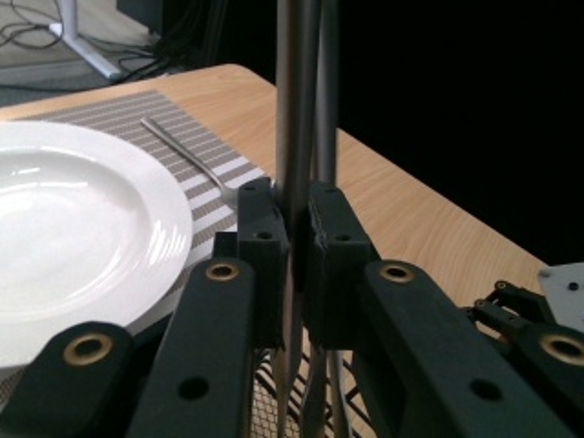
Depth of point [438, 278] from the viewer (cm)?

I'd say 38.1 cm.

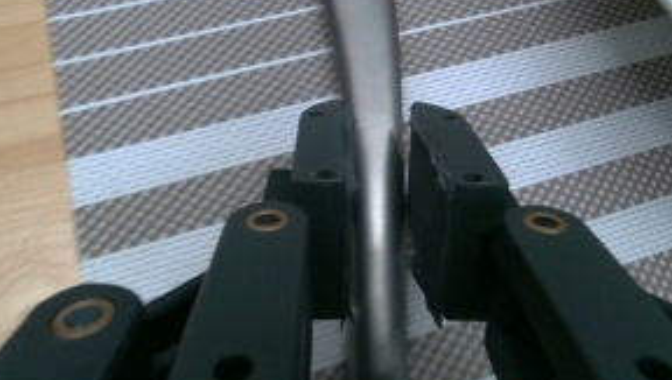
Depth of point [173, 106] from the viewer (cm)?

I'd say 11.5 cm.

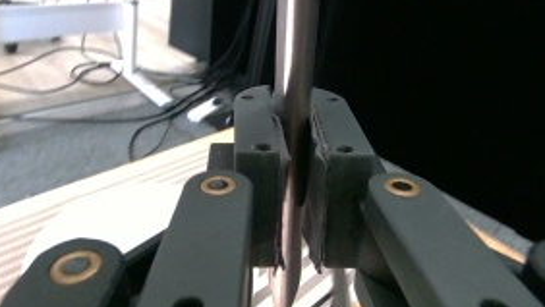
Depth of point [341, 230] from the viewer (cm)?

I'd say 8.6 cm.

